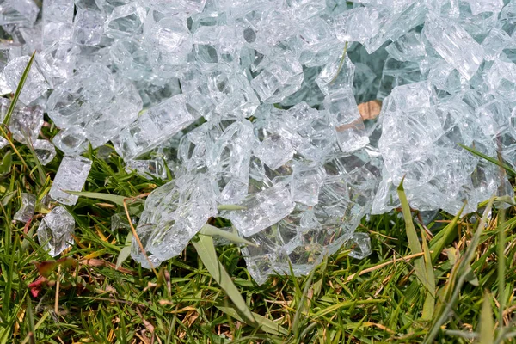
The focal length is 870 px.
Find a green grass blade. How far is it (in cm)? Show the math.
Pixel: (418, 262)
Edge pixels: (401, 183), (430, 319)
Apparent size = √((430 - 401)² + (319 - 183)²) = 139 px
True size ≈ 3.3 cm
Depth = focal length · true size / apparent size = 870 · 3.3 / 139 = 20.7 cm
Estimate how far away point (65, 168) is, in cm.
22.2
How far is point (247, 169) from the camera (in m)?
0.215
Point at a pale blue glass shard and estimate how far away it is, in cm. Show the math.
Pixel: (173, 218)
Edge pixels: (137, 261), (207, 178)
Apparent size = √((207 - 137)² + (261 - 178)²) = 109 px
True size ≈ 2.6 cm
Depth = focal length · true size / apparent size = 870 · 2.6 / 109 = 20.8 cm
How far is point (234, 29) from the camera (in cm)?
21.9
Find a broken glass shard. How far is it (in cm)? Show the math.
Pixel: (56, 230)
Edge pixels: (51, 254), (62, 206)
Apparent size = √((62 - 51)² + (254 - 206)²) = 49 px
True size ≈ 1.2 cm
Depth = focal length · true size / apparent size = 870 · 1.2 / 49 = 21.3 cm
